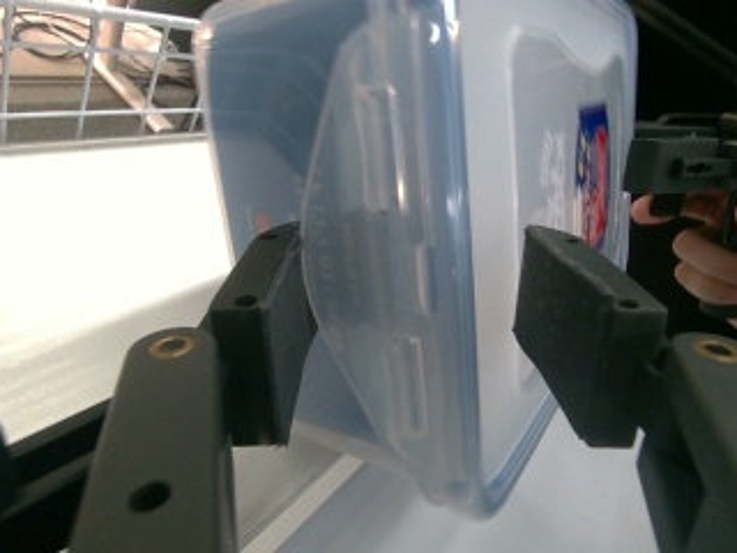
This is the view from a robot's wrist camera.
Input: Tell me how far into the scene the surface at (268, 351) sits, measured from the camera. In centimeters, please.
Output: 7.8 centimetres
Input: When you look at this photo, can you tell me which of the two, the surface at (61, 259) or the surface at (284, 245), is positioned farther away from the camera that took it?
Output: the surface at (61, 259)
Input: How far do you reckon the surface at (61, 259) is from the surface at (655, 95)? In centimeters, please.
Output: 113.8 centimetres
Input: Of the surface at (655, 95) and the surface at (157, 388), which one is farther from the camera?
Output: the surface at (655, 95)
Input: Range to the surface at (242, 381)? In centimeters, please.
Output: 7.9 centimetres
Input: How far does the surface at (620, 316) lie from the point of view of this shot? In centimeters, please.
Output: 7.5 centimetres
